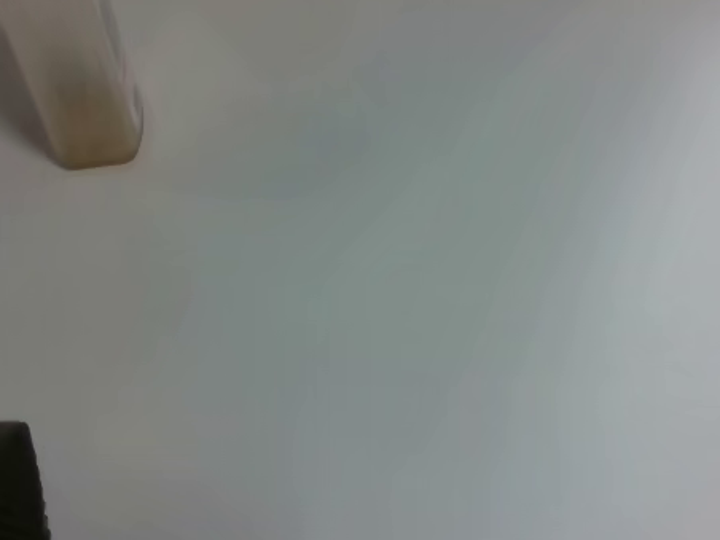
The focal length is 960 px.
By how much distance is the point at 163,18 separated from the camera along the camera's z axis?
531mm

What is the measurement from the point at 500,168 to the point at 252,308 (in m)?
0.140

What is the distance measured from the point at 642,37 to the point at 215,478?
0.331 meters

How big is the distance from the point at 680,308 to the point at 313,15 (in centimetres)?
25.9

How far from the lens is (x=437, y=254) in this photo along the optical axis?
0.427 m

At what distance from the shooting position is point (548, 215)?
0.440 metres

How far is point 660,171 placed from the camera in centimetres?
45.8

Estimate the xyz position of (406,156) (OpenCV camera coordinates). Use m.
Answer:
(0.023, -0.055, 0.465)

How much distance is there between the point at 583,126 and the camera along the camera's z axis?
476 mm

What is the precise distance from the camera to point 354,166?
1.511 ft

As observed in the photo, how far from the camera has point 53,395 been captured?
15.13 inches

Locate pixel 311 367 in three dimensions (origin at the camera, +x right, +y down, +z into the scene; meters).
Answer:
(-0.020, 0.040, 0.391)

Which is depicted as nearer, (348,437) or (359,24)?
(348,437)

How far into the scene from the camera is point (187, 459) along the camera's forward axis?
366 millimetres

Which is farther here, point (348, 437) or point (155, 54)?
point (155, 54)

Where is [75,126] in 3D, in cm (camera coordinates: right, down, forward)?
(-12.9, -6.5, 44.3)

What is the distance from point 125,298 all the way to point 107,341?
22 mm

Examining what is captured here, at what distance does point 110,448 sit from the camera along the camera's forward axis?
1.213ft

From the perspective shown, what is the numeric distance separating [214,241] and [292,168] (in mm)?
56

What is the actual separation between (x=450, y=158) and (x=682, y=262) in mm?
119
